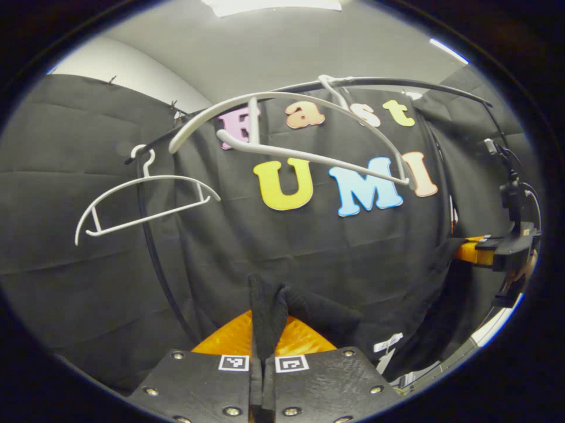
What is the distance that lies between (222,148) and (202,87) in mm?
1971

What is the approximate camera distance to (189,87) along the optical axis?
174.0 centimetres

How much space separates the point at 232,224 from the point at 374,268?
0.753m

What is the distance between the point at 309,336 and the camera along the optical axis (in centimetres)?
8.9

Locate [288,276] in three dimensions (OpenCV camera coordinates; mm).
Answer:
(35, 353, 855)

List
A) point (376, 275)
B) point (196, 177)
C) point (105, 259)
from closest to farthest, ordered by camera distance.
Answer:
1. point (105, 259)
2. point (376, 275)
3. point (196, 177)

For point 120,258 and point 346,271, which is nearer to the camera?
point 120,258

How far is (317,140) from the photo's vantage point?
987 mm

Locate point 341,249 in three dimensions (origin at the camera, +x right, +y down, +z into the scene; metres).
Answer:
(0.284, 0.205, 0.847)

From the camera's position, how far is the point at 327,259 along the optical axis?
33.36 inches

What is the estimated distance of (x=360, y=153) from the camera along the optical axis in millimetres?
939

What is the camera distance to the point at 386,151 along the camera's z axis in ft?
3.007

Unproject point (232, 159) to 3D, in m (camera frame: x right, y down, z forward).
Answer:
(-0.276, -0.337, 1.003)

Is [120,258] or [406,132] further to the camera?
[406,132]

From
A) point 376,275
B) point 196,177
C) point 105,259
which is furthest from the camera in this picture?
point 196,177

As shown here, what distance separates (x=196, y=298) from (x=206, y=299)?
0.231 feet

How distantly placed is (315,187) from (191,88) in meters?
2.361

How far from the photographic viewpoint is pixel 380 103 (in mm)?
944

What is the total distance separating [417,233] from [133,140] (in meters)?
1.611

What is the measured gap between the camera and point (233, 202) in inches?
37.62

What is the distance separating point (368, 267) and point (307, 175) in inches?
23.80

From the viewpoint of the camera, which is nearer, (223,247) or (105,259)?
(105,259)

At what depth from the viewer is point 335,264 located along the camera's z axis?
2.749 feet
